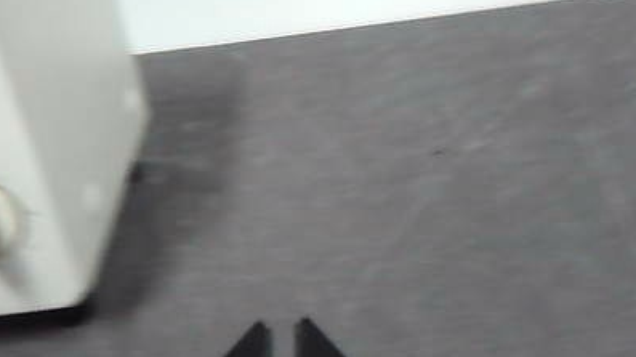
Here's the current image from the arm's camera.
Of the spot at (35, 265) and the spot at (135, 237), the spot at (35, 265) is higher.
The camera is 22cm above the table.
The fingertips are 14cm off the table.
